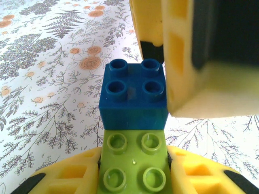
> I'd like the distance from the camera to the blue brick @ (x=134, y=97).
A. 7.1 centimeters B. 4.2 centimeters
A.
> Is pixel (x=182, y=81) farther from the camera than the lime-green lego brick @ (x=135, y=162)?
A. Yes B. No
B.
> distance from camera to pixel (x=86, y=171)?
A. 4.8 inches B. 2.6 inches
B.
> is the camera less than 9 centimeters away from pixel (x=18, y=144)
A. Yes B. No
B.
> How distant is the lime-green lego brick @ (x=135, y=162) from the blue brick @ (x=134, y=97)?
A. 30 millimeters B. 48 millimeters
A.
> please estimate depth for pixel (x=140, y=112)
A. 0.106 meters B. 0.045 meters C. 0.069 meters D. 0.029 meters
C.
